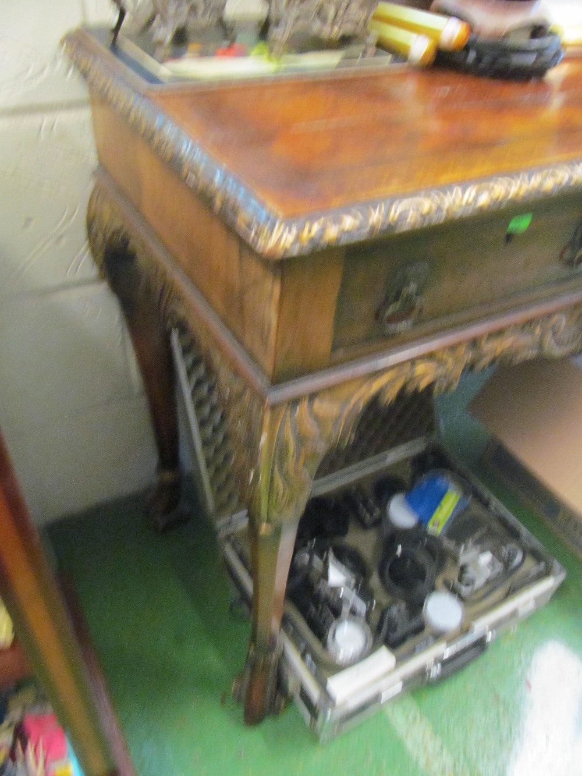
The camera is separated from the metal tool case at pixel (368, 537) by 105.0 centimetres.
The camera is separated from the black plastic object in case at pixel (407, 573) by 99.6 centimetres.
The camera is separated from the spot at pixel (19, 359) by 90.3 centimetres.
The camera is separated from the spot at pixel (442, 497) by 107.3 centimetres.
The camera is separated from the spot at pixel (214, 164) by 58.2 centimetres.
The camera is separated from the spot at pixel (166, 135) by 61.5 centimetres.
